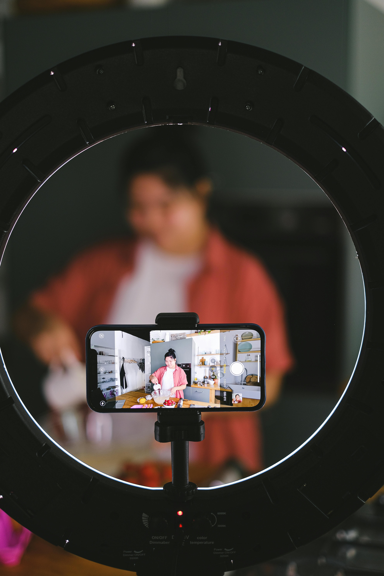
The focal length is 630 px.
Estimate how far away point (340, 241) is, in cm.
127.3
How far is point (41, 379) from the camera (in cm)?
136.9
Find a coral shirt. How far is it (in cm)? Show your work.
Location: (212, 303)
Edge pixels: (80, 255), (285, 370)
Apparent size = sqrt((285 - 80)^2 + (370 - 255)^2) = 235 px
True size ≈ 49.4 cm
Distance = focal length * true size / apparent size = 630 * 49.4 / 235 = 132.4 cm
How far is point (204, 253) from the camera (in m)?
1.339
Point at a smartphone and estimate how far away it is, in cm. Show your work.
Location: (175, 368)
Edge pixels: (87, 368), (263, 367)
Apparent size = sqrt((263 - 87)^2 + (368 - 367)^2) = 176 px
True size ≈ 15.9 cm
Distance = focal length * true size / apparent size = 630 * 15.9 / 176 = 56.9 cm
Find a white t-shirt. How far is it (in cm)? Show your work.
Location: (152, 286)
Edge pixels: (106, 323), (198, 255)
Apparent size = sqrt((198 - 106)^2 + (323 - 255)^2) = 114 px
True size ≈ 24.2 cm
Distance = focal length * true size / apparent size = 630 * 24.2 / 114 = 133.7 cm
